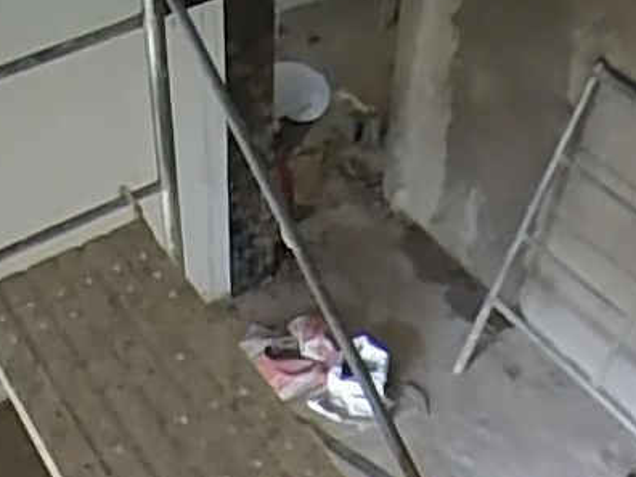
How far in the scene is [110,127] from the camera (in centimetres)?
180.2

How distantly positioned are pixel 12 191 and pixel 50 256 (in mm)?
139

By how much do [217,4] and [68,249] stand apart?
1.21m

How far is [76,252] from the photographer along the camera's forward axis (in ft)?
6.15

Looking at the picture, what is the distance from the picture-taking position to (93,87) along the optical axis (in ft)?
5.61

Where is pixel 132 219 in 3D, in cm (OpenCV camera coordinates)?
(-35.3, -3.6, 193.0)

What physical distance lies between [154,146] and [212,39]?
3.739ft

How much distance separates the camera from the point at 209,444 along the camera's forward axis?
1664 millimetres

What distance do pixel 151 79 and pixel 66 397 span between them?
55.7 centimetres

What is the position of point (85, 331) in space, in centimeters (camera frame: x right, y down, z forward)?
(-40.3, 16.2, 176.1)

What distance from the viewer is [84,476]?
160.1 cm

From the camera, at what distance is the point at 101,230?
190.7 centimetres

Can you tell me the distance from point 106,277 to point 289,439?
451mm

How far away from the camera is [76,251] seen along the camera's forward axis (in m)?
1.88

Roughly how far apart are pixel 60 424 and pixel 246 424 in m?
0.30

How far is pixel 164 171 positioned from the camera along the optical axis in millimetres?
1943

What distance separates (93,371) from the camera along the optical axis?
1.72 metres

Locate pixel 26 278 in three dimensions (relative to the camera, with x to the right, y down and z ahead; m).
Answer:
(-0.528, 0.074, 1.820)
